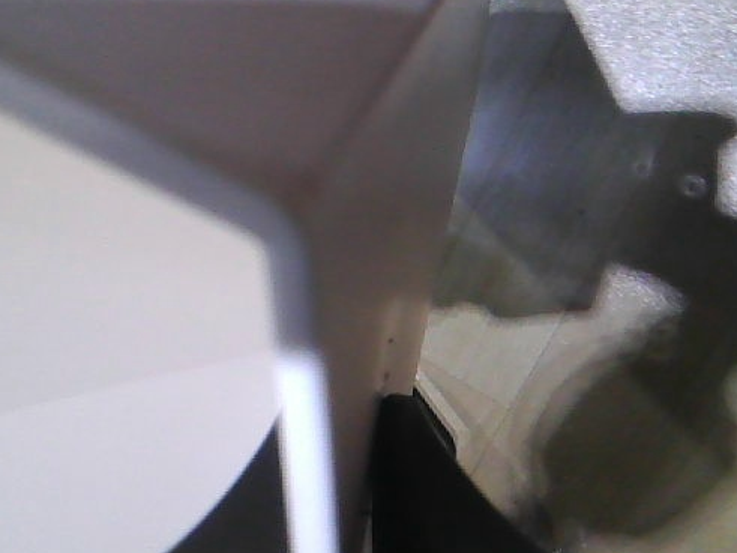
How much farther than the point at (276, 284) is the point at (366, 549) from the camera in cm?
2.8cm
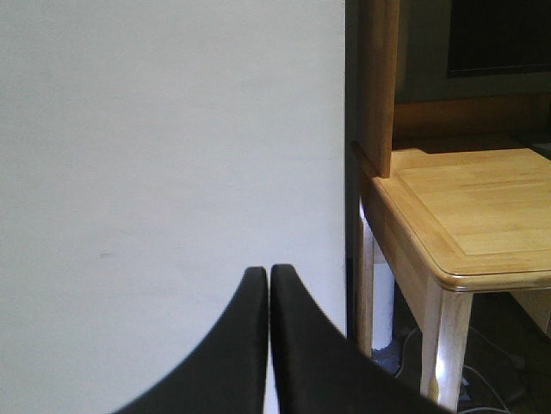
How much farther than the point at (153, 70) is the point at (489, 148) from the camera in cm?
16.4cm
